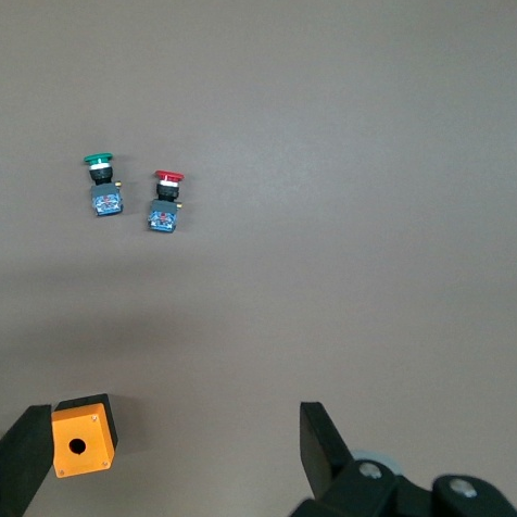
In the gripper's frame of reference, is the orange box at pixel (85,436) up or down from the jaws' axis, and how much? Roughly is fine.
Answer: 0.21m down
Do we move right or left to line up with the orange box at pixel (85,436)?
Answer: left
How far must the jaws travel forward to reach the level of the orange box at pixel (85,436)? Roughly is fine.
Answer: 0.36m
